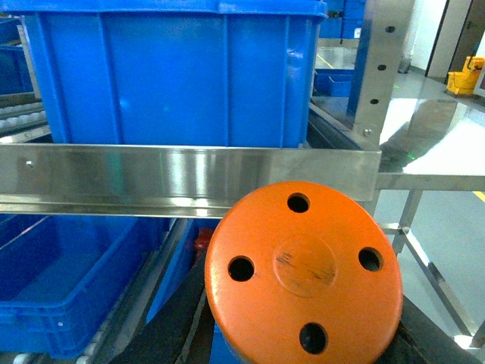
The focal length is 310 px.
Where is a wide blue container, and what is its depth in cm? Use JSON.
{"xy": [195, 72], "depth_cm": 33.5}
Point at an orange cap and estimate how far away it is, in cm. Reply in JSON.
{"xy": [304, 284], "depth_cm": 6.6}
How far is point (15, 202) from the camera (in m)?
0.39
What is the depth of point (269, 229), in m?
0.07
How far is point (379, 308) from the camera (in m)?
0.07
